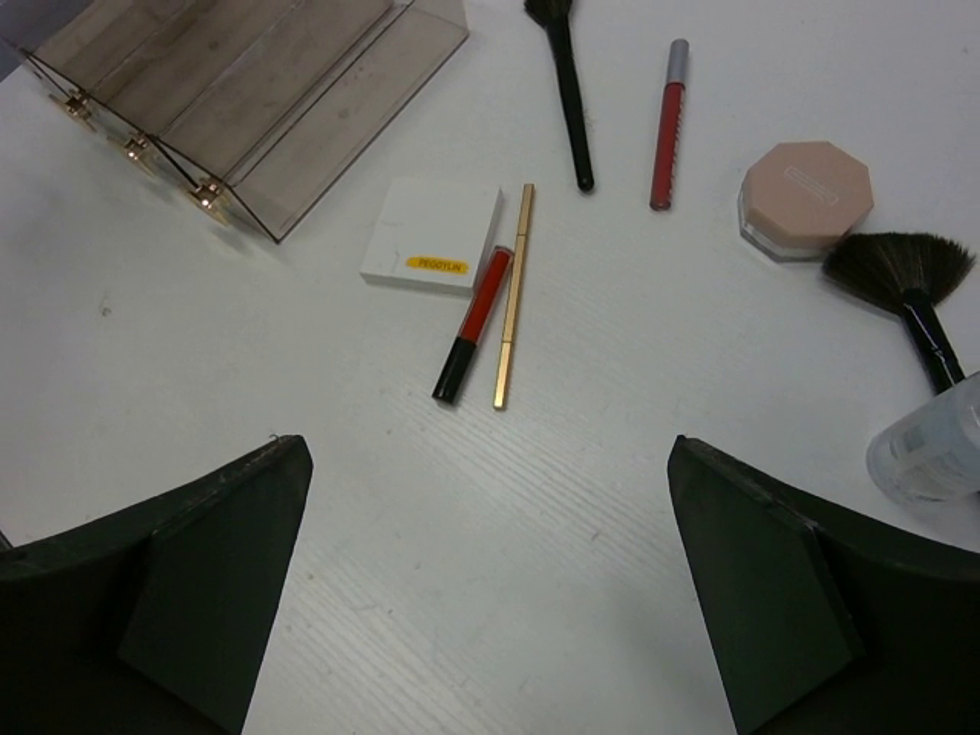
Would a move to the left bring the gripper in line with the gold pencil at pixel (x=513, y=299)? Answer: nope
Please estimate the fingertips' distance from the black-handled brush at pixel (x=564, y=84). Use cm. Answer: Around 34cm, I'd say.
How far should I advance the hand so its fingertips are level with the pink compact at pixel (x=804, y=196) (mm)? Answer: 202mm more.
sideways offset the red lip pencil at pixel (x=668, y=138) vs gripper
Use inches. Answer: Approximately 4in to the right.
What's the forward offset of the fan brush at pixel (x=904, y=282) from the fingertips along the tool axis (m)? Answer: 0.16m from the fingertips.
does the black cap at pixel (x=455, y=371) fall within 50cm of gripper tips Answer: yep
